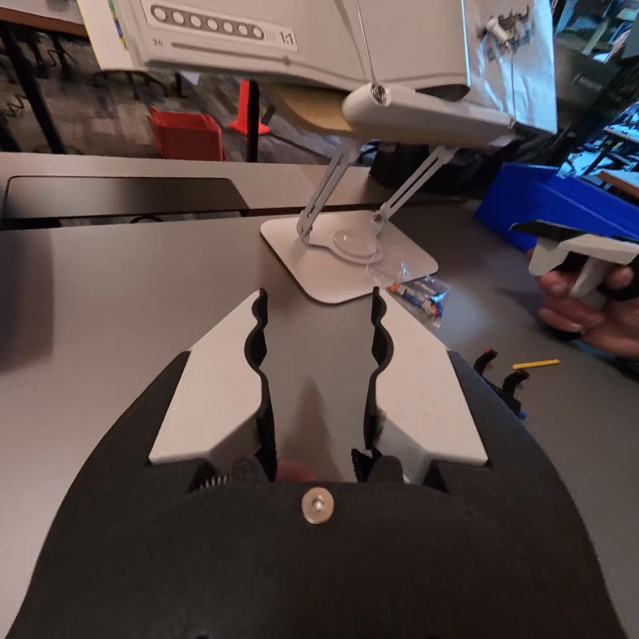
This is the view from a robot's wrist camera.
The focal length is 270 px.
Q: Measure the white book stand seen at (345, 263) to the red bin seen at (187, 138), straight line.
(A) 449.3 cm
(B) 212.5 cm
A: B
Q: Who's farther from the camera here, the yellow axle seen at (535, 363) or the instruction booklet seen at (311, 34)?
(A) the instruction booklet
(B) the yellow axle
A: B
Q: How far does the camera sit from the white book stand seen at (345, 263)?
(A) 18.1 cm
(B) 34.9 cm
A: B
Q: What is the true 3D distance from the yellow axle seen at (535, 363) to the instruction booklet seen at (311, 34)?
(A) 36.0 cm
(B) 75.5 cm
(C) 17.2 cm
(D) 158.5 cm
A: A
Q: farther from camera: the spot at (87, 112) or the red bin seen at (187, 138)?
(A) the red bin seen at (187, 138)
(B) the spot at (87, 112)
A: B
